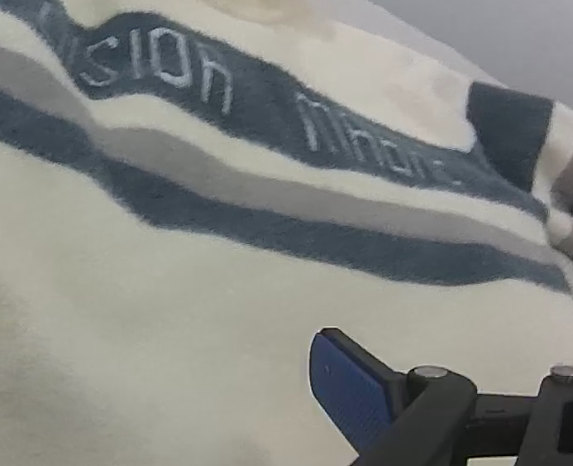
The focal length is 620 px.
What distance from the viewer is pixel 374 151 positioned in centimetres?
38.8

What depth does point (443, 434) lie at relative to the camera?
86mm

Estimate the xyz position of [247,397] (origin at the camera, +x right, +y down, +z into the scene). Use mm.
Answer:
(-14, 64, 234)

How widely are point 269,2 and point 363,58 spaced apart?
96 millimetres

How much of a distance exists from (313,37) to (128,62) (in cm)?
26.3

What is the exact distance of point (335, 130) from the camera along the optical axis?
37.7 centimetres

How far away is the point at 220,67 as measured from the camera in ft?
1.135

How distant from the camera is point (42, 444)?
178mm

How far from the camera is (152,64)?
0.319 m

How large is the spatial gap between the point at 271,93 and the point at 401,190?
0.320 feet

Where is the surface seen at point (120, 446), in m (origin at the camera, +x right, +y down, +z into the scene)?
(-0.053, 0.073, 0.194)

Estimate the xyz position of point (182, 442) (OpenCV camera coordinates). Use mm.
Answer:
(-35, 75, 208)

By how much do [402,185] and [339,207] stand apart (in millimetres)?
64

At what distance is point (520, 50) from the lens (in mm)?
1640

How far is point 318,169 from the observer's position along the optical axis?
13.45 inches

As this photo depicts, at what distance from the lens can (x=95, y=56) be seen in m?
0.311
